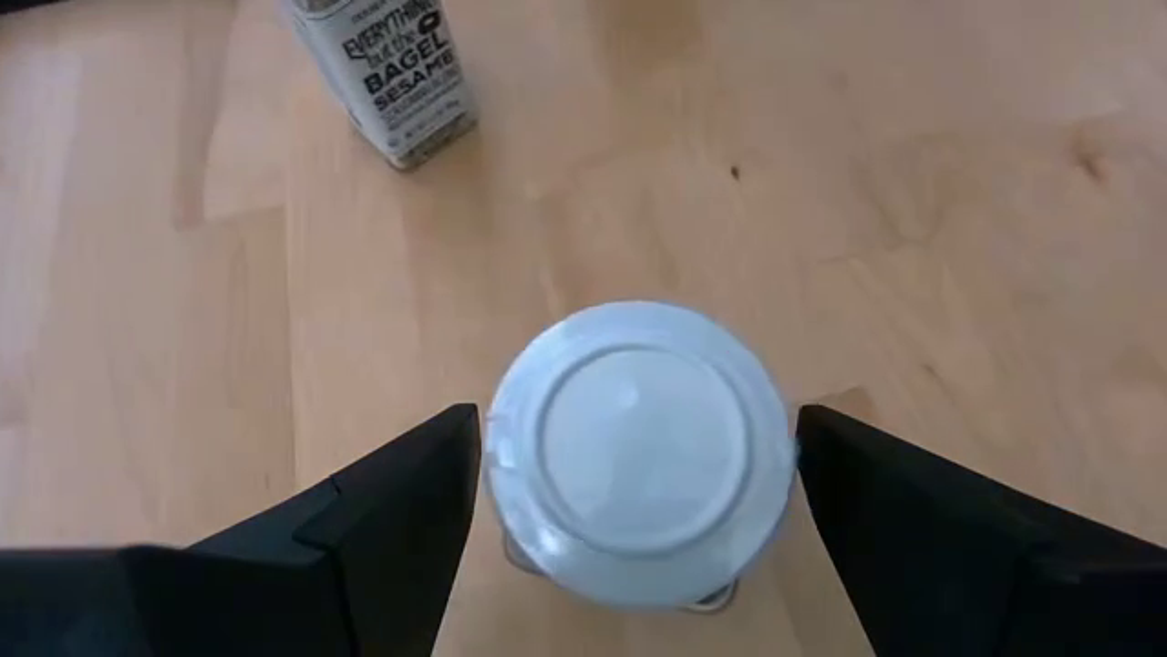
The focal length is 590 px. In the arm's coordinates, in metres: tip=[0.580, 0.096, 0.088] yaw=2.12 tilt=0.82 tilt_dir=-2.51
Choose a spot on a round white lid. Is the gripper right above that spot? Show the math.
Round white lid: at (642, 446)
Going straight down, the gripper lands at: (642, 437)
Error right in the image ~ 0.001 m
Error up in the image ~ -0.009 m
Image right, in the arm's axes = (cos(yaw), sin(yaw)) = (cos(2.12), sin(2.12)) = (-0.522, 0.853)
Image up, in the arm's axes = (-sin(yaw), cos(yaw)) = (-0.853, -0.522)
Move = error right * image right + error up * image up = 0.001 * (-0.522, 0.853) + (-0.009) * (-0.853, -0.522) = (0.007, 0.006) m
Target = tip + move = (0.580, 0.096) + (0.007, 0.006) = (0.587, 0.102) m
Length of the move = sqrt(0.007**2 + 0.006**2) = 0.009 m
Lined up (within 0.02 m)? 0.009 < 0.02, so yes
